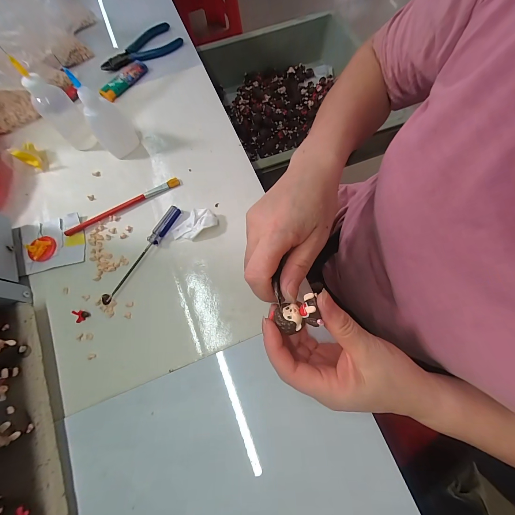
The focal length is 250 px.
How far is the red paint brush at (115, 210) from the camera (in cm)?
30.9
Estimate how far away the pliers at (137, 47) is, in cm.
38.9
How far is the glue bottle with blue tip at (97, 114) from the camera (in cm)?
29.2
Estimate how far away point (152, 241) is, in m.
0.282
